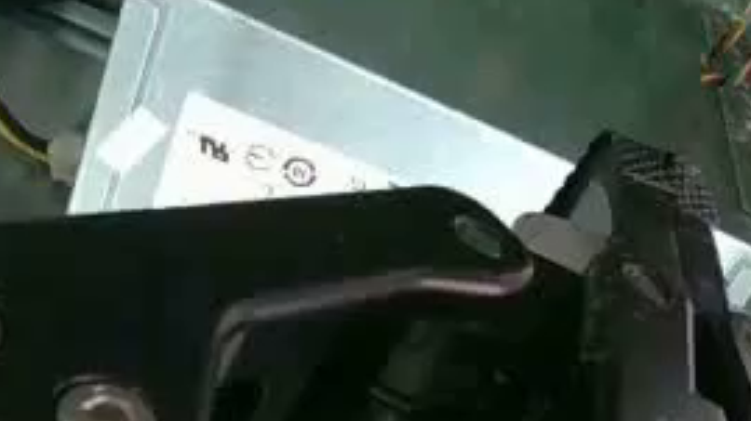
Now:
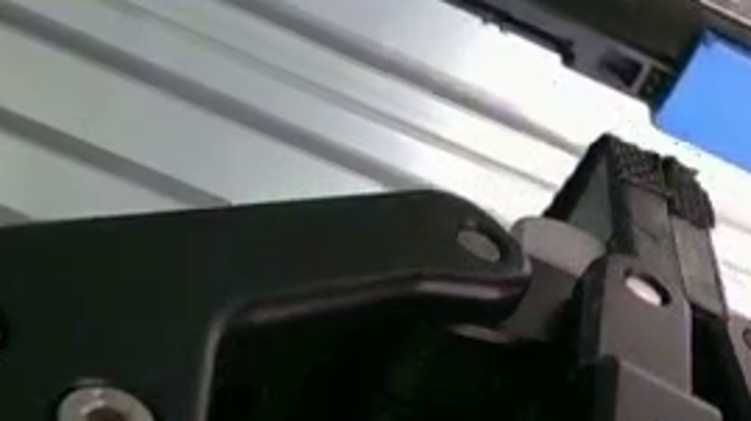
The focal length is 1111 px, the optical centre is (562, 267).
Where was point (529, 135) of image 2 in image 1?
out of view
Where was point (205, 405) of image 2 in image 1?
on the gripper
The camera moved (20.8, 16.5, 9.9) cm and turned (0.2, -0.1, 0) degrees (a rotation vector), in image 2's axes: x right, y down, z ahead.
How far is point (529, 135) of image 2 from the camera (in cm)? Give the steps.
Match in image 1: out of view, so can't triangulate
Estimated depth ≈ 38.1 cm
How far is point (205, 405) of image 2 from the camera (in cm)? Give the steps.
Match in image 1: it moves with the camera, so can't triangulate
Estimated depth ≈ 7.9 cm
